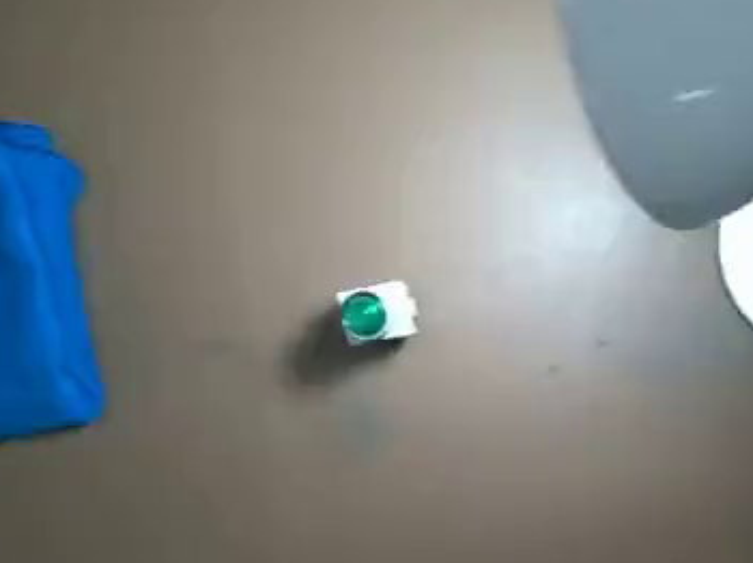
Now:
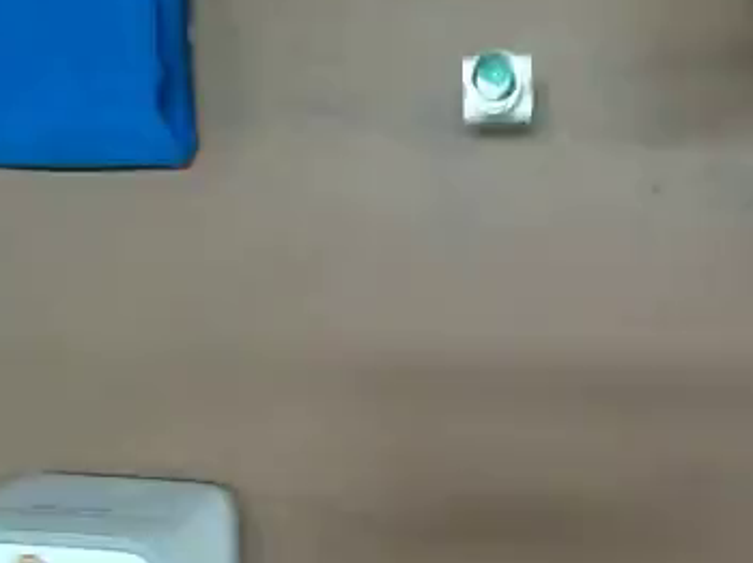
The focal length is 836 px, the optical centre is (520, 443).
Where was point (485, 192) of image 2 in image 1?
[386, 403]
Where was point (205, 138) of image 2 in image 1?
[111, 394]
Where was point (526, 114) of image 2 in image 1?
[410, 330]
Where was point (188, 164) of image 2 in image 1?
[99, 420]
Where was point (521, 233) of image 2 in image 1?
[427, 435]
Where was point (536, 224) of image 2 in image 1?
[440, 425]
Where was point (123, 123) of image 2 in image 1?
[31, 398]
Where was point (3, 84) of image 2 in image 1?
out of view
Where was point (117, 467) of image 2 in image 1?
out of view
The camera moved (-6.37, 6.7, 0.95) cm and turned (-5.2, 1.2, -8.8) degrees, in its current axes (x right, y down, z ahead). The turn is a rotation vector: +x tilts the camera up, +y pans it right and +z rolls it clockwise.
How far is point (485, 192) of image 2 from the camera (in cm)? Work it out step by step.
Match in image 1: (386, 403)
Lens distortion: small
Without the rotation = (386, 403) rotated by (5.2, -1.2, 8.8) degrees = (380, 305)
Parallax in y = 305 - 192 = 113 px
Pixels from centre = 305 - 443 = -138 px
Depth = (focal length × move down - pixels from centre × move ahead) / parallax = (836 × 6.7 - (-138) × 0.95) / 113 = (5601.2 - (-131.1)) / 113 = 5732.3 / 113 = 50.7 cm
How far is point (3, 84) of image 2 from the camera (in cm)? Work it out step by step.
Match in image 1: out of view, so can't triangulate
Estimated depth ≈ 46.1 cm
